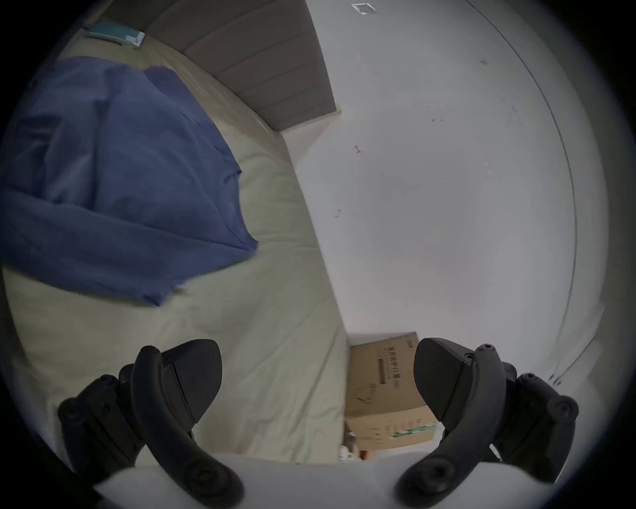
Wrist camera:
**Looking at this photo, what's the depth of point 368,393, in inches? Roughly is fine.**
31 inches.

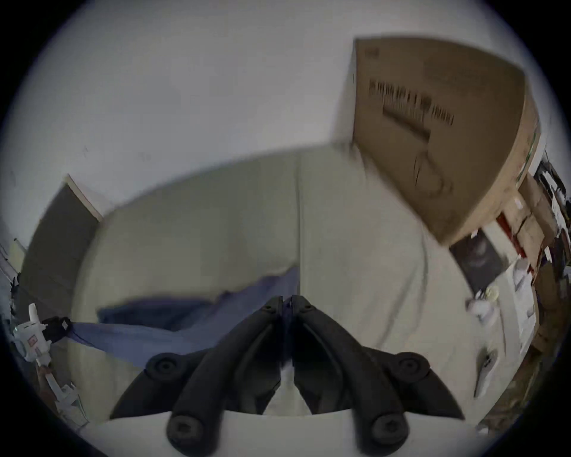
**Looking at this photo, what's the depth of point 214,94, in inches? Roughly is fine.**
17 inches.

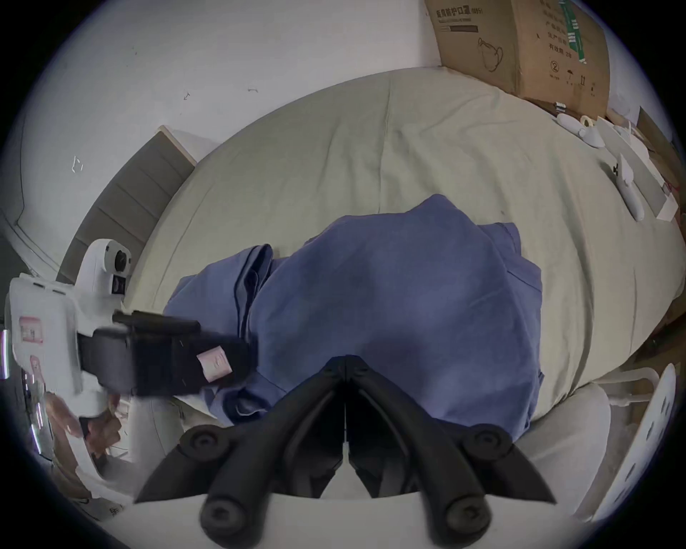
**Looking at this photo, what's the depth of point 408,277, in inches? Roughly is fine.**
5 inches.

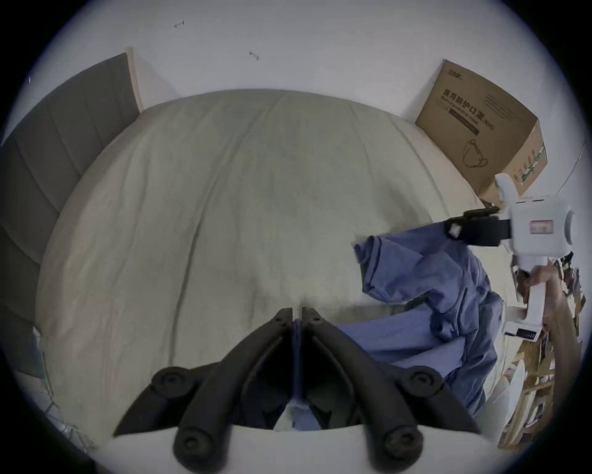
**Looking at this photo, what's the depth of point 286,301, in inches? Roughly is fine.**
7 inches.

